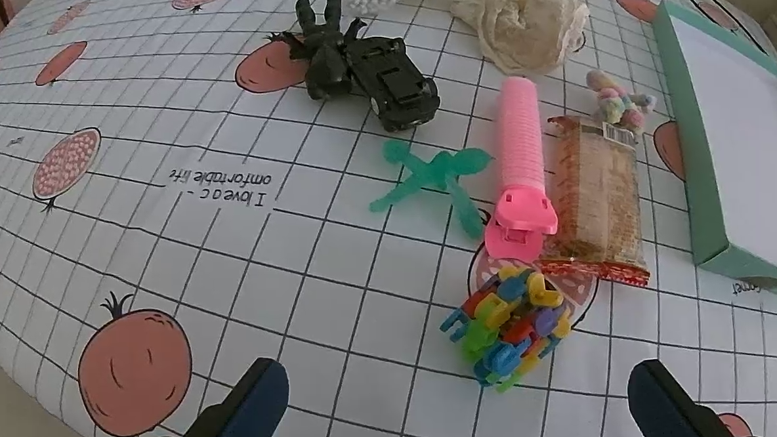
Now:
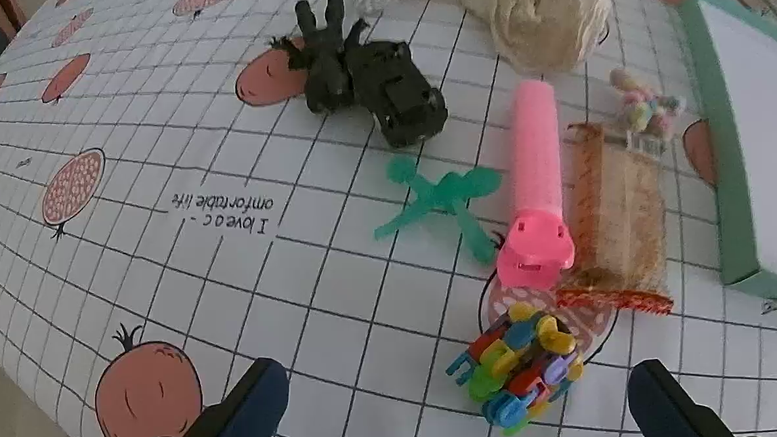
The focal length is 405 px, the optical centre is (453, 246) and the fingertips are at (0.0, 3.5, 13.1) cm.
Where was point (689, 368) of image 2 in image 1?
[667, 339]
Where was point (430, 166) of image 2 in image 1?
[422, 149]
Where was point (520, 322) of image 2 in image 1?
[510, 278]
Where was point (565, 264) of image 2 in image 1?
[550, 230]
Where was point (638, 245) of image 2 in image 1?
[615, 220]
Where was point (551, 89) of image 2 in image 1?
[533, 85]
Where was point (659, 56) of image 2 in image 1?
[632, 64]
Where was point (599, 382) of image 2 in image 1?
[584, 348]
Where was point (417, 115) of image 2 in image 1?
[412, 102]
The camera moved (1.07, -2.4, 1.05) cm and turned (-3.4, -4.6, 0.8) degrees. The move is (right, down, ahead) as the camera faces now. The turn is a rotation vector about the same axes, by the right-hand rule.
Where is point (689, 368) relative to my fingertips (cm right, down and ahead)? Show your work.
In image 1: (667, 339)
Lens distortion: too large to triangulate
Estimated depth ~ 16.6 cm
Right of the camera ~ 11.5 cm
Down from the camera ~ 5.9 cm
From the fingertips = (right, down, depth) - fingertips = (11.5, 5.9, 16.6) - (0.0, 3.5, 13.1) = (11.5, 2.4, 3.5) cm
Between the fingers? no
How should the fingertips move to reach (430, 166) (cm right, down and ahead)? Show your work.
In image 1: (422, 149)
Lens distortion: small
Corrected for the turn = (422, 149) rotated by (3.4, 4.6, -0.8) degrees = (453, 124)
Parallax in y = 124 - 166 = -42 px
Pixels from centre = 124 - 246 = -122 px
Depth = (focal length * move down - pixels from centre * move ahead) / parallax = (405 * (-2.4) - (-122) * 1.05) / (-42) = (-972 - (-128.1)) / (-42) = -843.9 / (-42) = 20.1 cm
Right of the camera = (x - centre x) * depth / focal length = (430 - 453) * 20.1 / 405 = -1.1 cm
Down from the camera = (y - centre y) * depth / focal length = (166 - 246) * 20.1 / 405 = -4.0 cm
From the fingertips = (right, down, depth) - fingertips = (-1.1, -4.0, 20.1) - (0.0, 3.5, 13.1) = (-1.1, -7.5, 7.0) cm
Between the fingers? no
